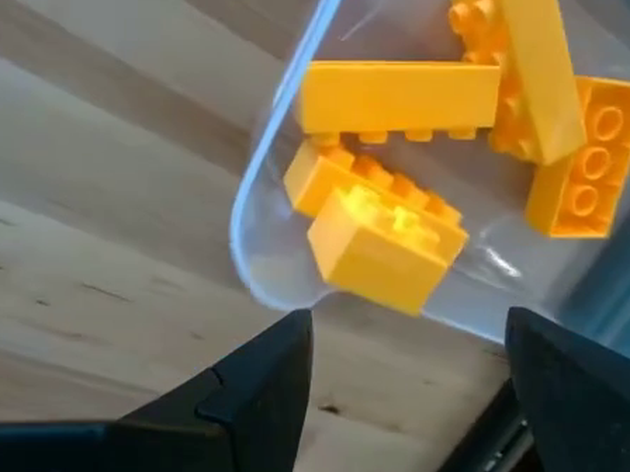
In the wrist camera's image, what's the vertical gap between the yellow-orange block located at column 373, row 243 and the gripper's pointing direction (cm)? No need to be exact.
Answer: 1 centimeter up.
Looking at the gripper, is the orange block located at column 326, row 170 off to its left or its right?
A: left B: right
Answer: A
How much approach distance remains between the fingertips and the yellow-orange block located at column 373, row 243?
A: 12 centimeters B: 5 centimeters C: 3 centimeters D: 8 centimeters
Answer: C
